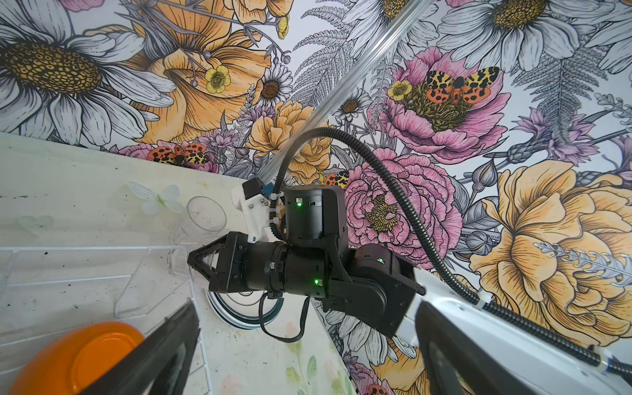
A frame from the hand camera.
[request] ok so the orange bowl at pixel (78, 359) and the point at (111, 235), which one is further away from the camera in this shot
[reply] I think the point at (111, 235).
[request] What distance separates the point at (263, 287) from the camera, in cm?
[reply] About 27.1 centimeters.
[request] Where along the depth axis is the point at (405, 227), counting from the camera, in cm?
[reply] That's 60.8 centimeters.
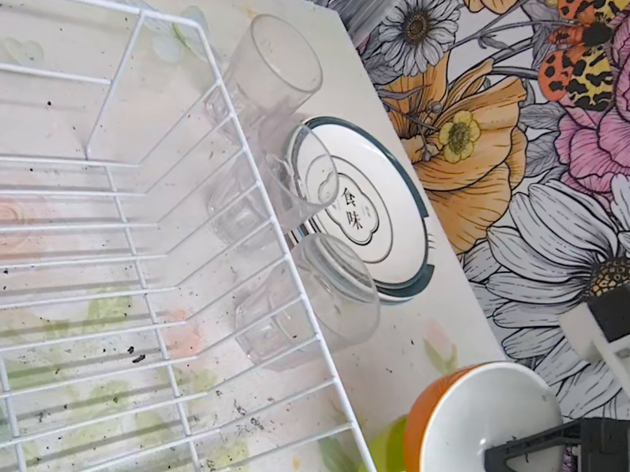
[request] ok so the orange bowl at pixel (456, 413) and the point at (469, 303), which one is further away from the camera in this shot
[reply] I think the point at (469, 303).
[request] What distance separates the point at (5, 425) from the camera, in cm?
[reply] About 27.7 centimeters.
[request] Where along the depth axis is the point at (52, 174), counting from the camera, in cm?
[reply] That's 38.5 centimeters.
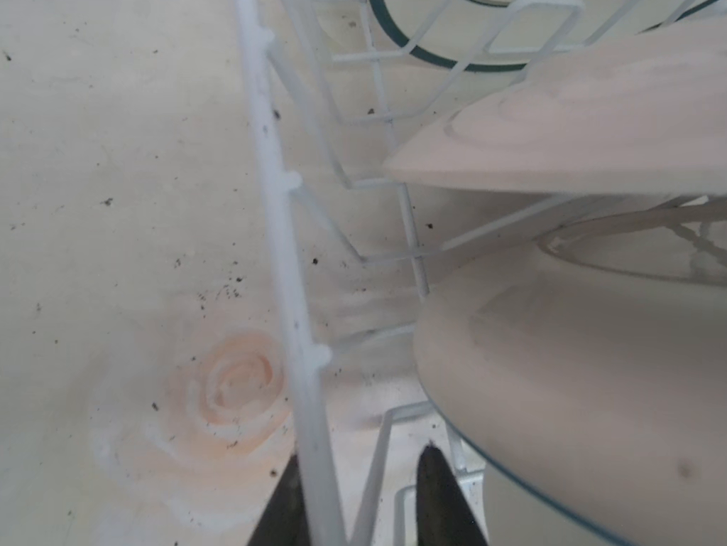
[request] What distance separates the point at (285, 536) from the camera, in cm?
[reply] About 7.6 centimeters.
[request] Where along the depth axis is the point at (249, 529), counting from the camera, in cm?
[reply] That's 17.3 centimeters.
